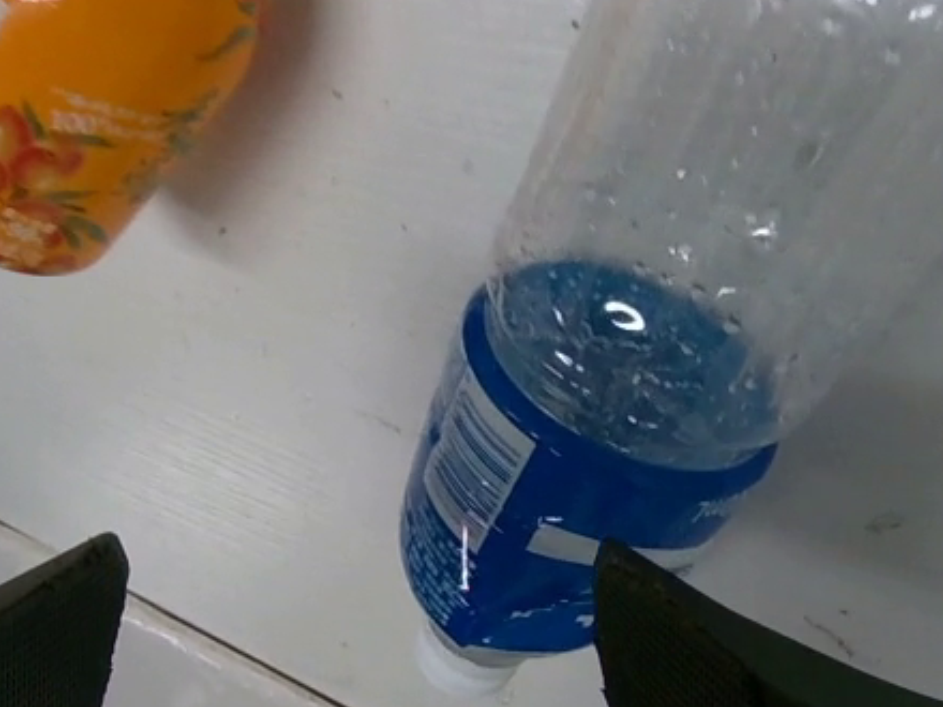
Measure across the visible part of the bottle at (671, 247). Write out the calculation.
Physical size ~ 8.0 cm
Endpoints: (538, 146), (836, 373)
Size in the image = sqrt((836 - 538)**2 + (373 - 146)**2) = 375 px
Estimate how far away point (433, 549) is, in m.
0.178
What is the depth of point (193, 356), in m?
0.280
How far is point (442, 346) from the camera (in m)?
0.225
